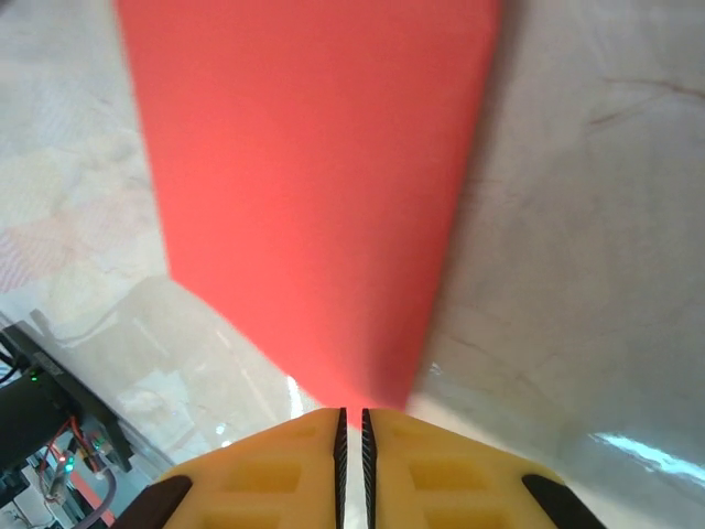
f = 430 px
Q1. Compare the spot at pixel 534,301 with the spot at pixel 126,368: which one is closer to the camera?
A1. spot at pixel 534,301

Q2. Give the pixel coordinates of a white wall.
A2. white wall not visible

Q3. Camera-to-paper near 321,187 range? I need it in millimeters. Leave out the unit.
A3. 86

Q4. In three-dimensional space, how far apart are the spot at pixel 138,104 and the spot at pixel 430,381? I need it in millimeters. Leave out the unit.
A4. 103

